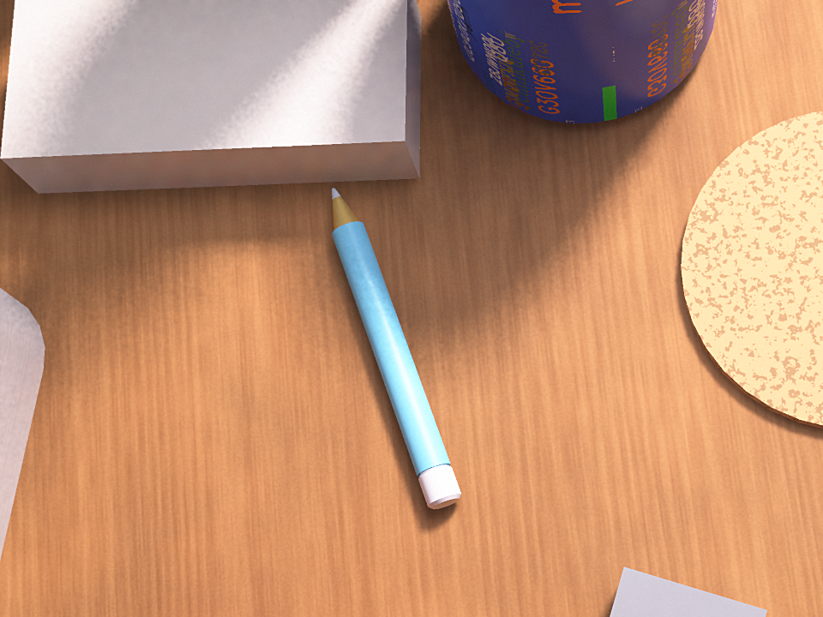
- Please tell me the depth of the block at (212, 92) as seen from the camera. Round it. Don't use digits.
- forty-five centimetres
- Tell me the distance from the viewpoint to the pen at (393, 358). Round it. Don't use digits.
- forty-four centimetres
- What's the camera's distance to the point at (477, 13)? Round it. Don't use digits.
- forty-one centimetres
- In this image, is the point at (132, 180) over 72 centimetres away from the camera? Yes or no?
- no
